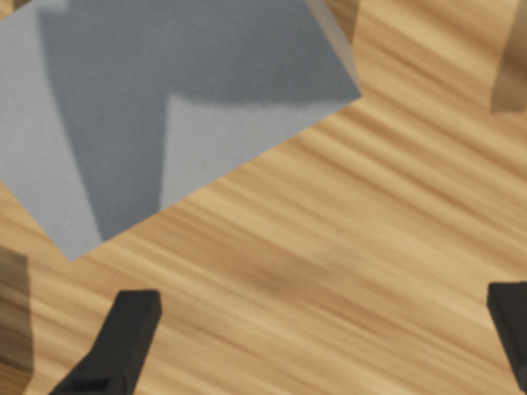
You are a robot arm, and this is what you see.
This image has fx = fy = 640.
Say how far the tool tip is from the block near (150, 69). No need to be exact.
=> 7 cm.
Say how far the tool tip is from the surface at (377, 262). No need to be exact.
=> 4 cm.
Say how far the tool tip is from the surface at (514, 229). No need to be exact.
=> 7 cm.
